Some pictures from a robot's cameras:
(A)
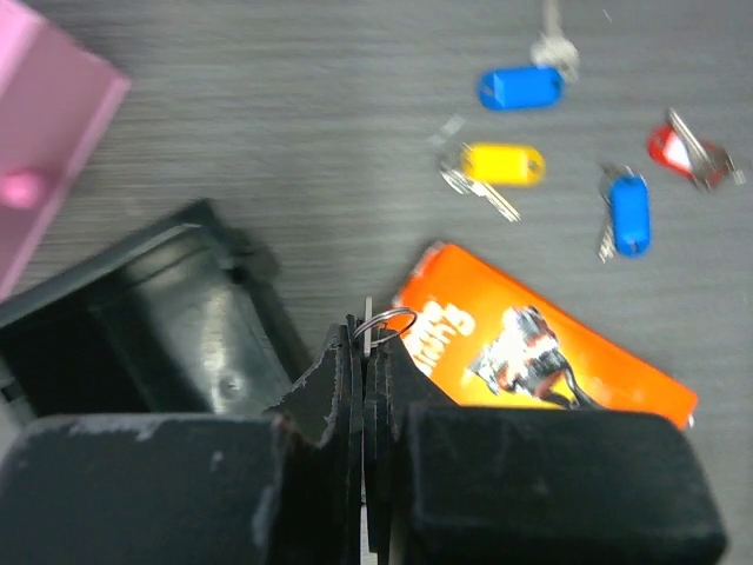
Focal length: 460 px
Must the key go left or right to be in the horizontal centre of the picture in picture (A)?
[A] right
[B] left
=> [B]
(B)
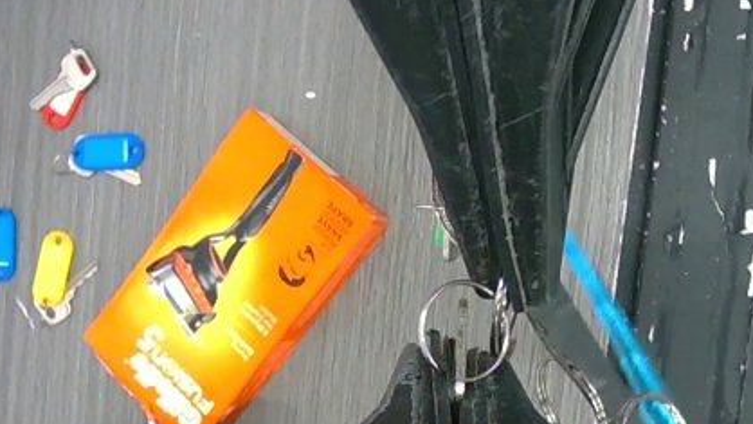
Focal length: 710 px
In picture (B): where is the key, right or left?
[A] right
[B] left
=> [B]
